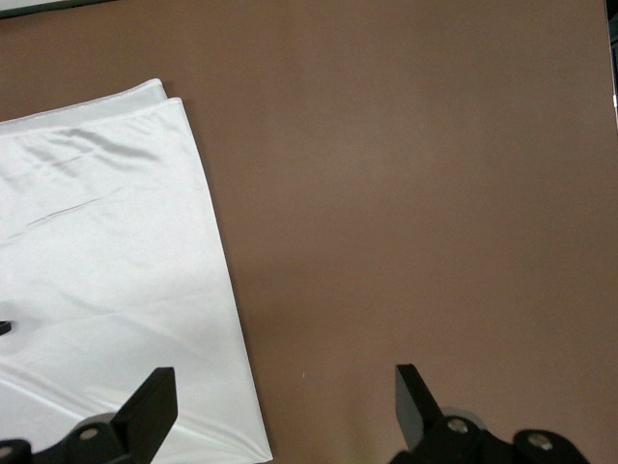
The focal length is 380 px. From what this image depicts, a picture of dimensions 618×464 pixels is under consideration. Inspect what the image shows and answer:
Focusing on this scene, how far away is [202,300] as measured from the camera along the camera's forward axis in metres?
0.673

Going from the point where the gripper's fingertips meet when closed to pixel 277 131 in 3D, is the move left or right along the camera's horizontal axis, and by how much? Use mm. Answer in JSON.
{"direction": "left", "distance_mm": 48}

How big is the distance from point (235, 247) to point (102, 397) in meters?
0.371

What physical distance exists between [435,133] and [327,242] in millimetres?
269

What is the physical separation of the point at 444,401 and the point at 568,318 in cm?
27.9

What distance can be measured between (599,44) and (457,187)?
1.143ft

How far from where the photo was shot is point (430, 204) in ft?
2.197

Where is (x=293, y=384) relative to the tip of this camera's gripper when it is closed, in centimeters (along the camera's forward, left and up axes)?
(52.9, 2.3, -22.0)

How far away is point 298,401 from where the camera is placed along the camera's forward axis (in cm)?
69.6

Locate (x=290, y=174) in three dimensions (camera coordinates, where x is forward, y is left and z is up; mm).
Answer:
(660, 37, 104)

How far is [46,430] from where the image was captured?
0.683 metres

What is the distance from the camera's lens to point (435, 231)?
67.4 centimetres

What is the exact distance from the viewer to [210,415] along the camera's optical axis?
689 millimetres

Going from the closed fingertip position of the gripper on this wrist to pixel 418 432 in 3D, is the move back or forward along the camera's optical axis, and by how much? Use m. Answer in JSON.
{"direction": "back", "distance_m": 0.045}

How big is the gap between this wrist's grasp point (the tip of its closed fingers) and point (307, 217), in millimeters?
511

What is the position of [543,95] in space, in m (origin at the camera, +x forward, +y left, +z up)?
(0.657, -0.412, 0.246)

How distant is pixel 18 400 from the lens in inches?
26.63

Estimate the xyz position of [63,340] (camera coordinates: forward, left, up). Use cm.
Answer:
(67.0, 44.9, -19.4)

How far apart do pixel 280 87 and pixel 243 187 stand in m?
0.184

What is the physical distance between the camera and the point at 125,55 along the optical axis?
2.084 ft

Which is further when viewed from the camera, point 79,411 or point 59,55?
point 79,411

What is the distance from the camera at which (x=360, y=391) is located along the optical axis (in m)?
0.697

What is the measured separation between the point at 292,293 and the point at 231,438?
0.977 feet
